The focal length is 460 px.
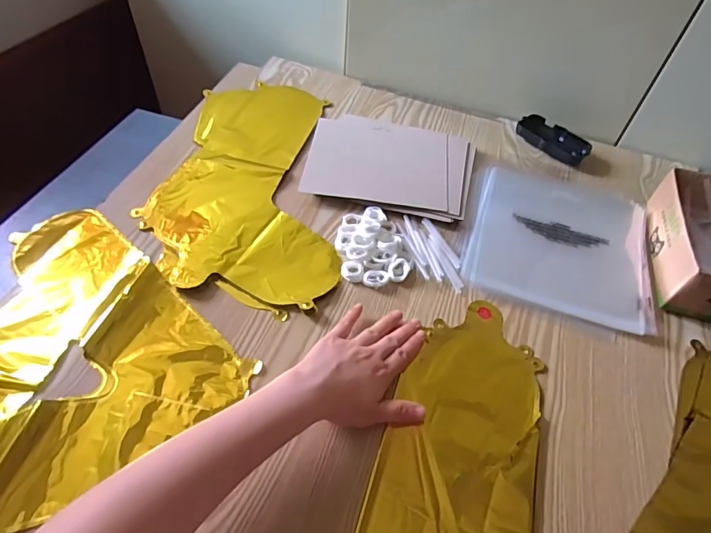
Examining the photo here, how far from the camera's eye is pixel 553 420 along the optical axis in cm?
43.8

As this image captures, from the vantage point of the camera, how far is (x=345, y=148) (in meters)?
0.657

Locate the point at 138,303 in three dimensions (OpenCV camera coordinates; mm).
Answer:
(-227, 39, 481)

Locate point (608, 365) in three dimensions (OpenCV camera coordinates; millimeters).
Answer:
(266, 104, 482)

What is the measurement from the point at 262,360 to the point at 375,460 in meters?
0.144

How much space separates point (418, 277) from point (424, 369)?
0.376ft

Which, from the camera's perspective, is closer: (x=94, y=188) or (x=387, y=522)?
(x=387, y=522)

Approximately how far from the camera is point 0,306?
0.480m

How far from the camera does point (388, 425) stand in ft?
1.390

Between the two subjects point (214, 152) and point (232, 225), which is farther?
point (214, 152)

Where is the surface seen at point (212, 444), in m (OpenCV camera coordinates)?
(-0.101, 0.126, 0.325)

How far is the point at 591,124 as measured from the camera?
2.377 ft

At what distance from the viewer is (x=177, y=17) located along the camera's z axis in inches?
36.95

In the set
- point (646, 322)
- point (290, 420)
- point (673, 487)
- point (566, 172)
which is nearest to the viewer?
point (290, 420)

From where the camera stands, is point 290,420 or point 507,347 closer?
point 290,420

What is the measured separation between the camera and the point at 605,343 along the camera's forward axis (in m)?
0.499

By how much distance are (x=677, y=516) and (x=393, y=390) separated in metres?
0.262

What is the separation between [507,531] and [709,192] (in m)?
0.498

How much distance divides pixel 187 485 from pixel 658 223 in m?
0.600

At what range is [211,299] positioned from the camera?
1.642ft

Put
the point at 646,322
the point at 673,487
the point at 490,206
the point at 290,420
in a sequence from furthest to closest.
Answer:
1. the point at 490,206
2. the point at 646,322
3. the point at 673,487
4. the point at 290,420

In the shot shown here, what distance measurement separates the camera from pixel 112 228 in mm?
552

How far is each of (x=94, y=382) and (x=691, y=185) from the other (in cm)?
73.0
